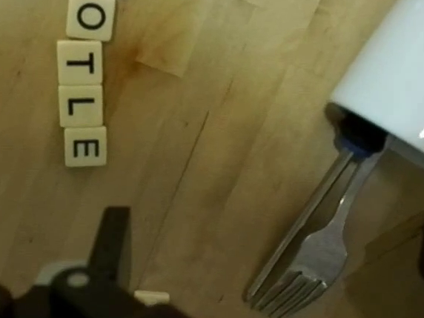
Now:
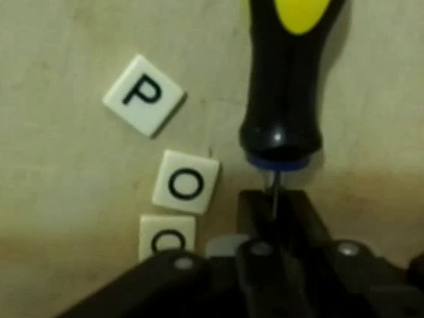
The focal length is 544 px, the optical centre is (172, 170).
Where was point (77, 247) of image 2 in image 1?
[16, 11]
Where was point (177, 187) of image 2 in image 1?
out of view
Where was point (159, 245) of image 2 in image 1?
[84, 17]
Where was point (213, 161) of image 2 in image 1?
out of view
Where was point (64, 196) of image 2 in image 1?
out of view
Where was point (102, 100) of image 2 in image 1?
out of view
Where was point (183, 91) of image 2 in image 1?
out of view
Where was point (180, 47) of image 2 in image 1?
out of view
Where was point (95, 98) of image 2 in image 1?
out of view
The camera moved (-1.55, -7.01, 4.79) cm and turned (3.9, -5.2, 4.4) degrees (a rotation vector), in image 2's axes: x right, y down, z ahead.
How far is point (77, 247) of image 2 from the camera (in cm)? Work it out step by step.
In image 1: (16, 11)
Lens distortion: small
Without the rotation = (16, 11) rotated by (-3.9, 5.2, -4.4) degrees = (60, 63)
Parallax in y = 63 − 247 = -184 px
Pixels from centre = 63 − 170 = -107 px
Depth = (focal length × move down − pixels from centre × move ahead) ÷ parallax = (544 × (-7.01) − (-107) × 4.79) ÷ (-184) = (-3813.44 − (-512.53)) ÷ (-184) = -3300.91 ÷ (-184) = 17.9 cm
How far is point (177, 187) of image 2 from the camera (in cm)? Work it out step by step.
In image 1: out of view, so can't triangulate
Depth ≈ 17.5 cm
